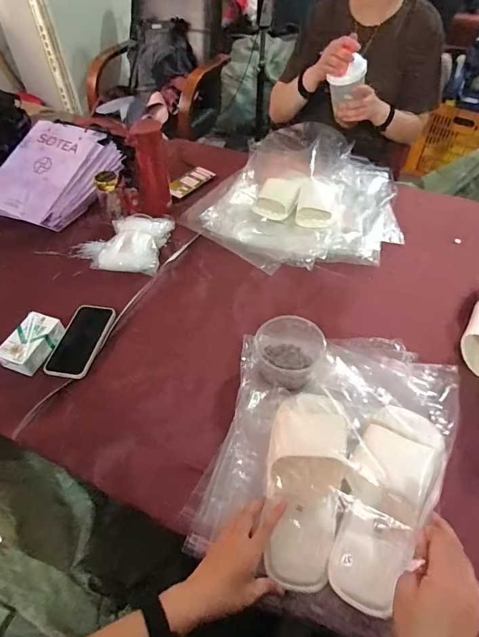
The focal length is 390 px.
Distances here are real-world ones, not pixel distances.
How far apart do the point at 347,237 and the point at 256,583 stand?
672 millimetres

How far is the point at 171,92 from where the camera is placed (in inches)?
62.72

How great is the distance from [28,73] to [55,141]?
1.233 metres

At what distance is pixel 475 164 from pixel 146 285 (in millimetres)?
1097

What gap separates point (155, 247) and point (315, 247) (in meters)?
0.347

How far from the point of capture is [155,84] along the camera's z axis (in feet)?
5.568

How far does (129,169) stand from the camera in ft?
3.451

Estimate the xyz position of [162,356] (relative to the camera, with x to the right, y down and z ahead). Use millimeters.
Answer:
(-138, 68, 691)

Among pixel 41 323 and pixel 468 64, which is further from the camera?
pixel 468 64

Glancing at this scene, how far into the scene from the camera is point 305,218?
920 millimetres

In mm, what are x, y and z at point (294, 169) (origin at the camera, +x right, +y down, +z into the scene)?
(139, -377, 990)

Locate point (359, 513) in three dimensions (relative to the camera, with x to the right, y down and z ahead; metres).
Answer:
(0.157, 0.258, 0.516)

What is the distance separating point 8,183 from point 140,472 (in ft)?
2.529

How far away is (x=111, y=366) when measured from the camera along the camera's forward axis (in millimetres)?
684

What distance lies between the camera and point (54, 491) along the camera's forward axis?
0.630 metres

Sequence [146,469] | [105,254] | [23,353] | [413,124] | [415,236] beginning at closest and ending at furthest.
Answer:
[146,469]
[23,353]
[105,254]
[415,236]
[413,124]

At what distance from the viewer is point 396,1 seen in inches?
39.29

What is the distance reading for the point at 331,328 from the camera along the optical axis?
0.763 meters

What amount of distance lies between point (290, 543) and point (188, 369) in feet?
1.007

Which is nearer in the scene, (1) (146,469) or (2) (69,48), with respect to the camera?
(1) (146,469)

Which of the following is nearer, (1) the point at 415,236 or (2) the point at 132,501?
(2) the point at 132,501

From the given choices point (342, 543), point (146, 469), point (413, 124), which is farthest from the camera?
point (413, 124)

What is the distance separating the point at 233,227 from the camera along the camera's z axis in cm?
86.6
